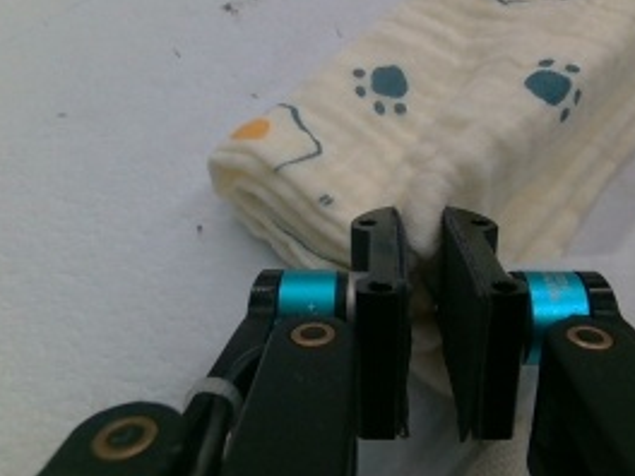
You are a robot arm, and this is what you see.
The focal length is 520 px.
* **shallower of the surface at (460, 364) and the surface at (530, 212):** surface at (460, 364)
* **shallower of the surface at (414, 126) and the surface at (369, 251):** surface at (369, 251)
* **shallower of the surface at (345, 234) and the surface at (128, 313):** surface at (345, 234)
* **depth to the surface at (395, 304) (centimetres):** 7.5
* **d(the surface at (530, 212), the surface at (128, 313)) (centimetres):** 9.5
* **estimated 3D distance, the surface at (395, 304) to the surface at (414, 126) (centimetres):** 5.8
